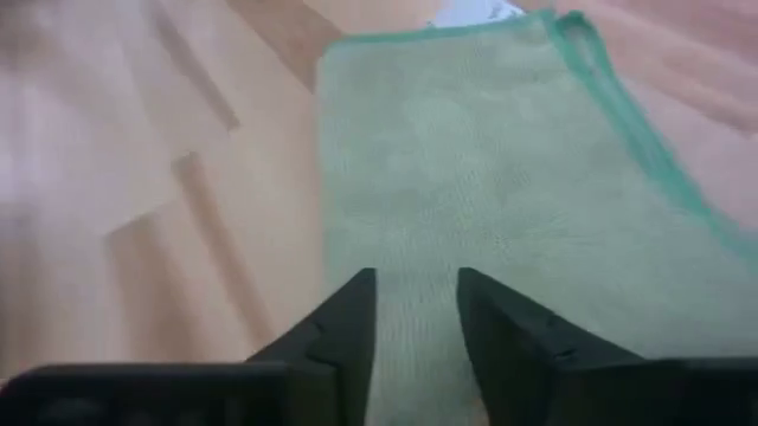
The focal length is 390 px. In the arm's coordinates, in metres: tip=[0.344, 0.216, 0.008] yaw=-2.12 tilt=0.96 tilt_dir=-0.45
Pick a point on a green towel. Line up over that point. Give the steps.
Green towel: pixel (501, 169)
Spot straight below the gripper: (421, 313)
Gap right in the picture ≈ 0.036 m
Gap up in the picture ≈ 0.057 m
Picture right, in the arm's axes = (cos(yaw), sin(yaw)) = (cos(-2.12), sin(-2.12)) = (-0.522, -0.853)
Picture up, in the arm's axes = (-sin(yaw), cos(yaw)) = (0.853, -0.522)
Move = gap right · picture right + gap up · picture up = 0.036 · (-0.522, -0.853) + 0.057 · (0.853, -0.522) = (0.030, -0.060) m
Goal = tip + move = (0.344, 0.216) + (0.030, -0.060) = (0.374, 0.156) m
Length of the move = √(0.030² + (-0.060)²) = 0.067 m
Lined up already (within 0.02 m)? 0.067 ≥ 0.02, so no
